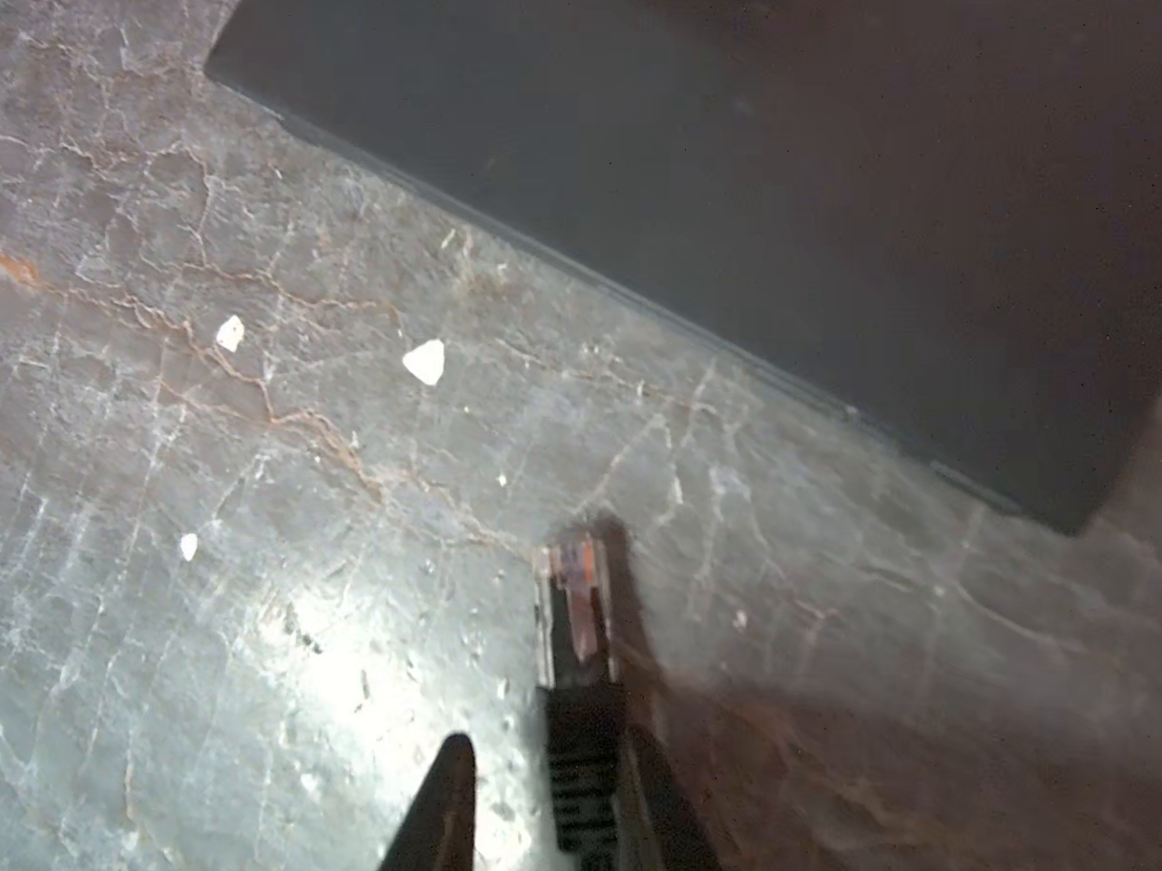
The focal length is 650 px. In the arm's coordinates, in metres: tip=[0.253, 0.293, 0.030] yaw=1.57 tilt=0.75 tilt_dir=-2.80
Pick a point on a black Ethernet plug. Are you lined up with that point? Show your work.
Black Ethernet plug: pixel (579, 614)
Going straight down, the gripper lands at: (552, 749)
Gap right in the image: about 0.004 m
Gap up in the image: about 0.020 m
Image right, in the arm's axes = (cos(yaw), sin(yaw)) = (cos(1.57), sin(1.57)) = (0.001, 1.000)
Image up, in the arm's axes = (-sin(yaw), cos(yaw)) = (-1.000, 0.001)
Move = gap right * image right + gap up * image up = 0.004 * (0.001, 1.000) + 0.020 * (-1.000, 0.001) = (-0.020, 0.004) m
New position = tip + move = (0.253, 0.293) + (-0.020, 0.004) = (0.233, 0.297) m
Distance to move = sqrt((-0.020)^2 + 0.004^2) = 0.02040 m
Lined up (within 0.02 m)? 0.02040 >= 0.02, so no
